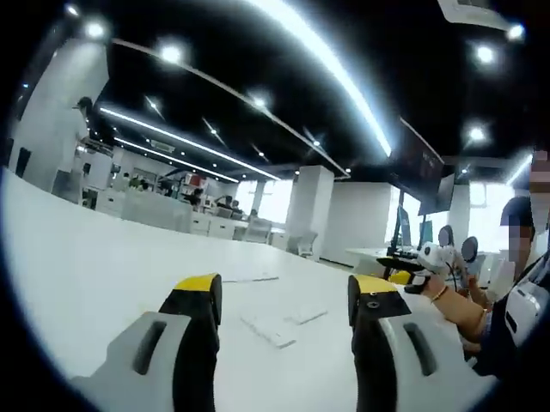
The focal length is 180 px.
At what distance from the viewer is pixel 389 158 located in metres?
3.610

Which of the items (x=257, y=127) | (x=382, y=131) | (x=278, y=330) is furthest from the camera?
(x=257, y=127)

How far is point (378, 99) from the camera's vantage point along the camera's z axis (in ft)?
7.347

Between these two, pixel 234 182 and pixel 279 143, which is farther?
pixel 234 182

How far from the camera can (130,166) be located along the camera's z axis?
4.224 m

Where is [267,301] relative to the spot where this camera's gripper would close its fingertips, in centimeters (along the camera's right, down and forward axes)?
(-3.4, 17.0, 25.4)

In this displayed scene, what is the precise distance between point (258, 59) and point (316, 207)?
3474 millimetres

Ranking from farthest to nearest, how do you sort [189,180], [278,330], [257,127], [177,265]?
[189,180] > [257,127] > [177,265] > [278,330]

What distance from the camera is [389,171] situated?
4.095 meters

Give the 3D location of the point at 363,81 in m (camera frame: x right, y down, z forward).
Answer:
(1.161, -1.822, 2.001)

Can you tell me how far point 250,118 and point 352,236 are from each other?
160.78 inches

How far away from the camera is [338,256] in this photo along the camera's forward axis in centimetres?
500.5

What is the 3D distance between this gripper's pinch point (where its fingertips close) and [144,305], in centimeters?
27.7

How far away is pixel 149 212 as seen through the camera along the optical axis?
0.942m

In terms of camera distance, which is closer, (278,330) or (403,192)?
(278,330)

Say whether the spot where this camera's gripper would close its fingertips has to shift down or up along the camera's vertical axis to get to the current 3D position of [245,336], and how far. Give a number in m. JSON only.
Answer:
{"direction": "down", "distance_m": 0.158}

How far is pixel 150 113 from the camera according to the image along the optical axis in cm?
346.2

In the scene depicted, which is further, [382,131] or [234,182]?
[234,182]

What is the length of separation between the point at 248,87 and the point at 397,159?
3506 mm

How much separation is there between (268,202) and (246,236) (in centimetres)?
327.3

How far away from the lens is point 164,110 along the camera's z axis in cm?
340.7

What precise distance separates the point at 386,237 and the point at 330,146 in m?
2.798

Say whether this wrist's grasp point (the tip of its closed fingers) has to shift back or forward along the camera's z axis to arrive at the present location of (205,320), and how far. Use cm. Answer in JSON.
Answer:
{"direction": "back", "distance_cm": 6.2}

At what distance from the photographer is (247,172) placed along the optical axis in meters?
5.687

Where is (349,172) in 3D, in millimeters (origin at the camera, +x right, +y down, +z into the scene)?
(1872, -942, 4877)

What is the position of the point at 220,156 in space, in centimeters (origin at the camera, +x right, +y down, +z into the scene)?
(-190.9, -150.2, 515.6)

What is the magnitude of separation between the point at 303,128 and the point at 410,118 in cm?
217.1
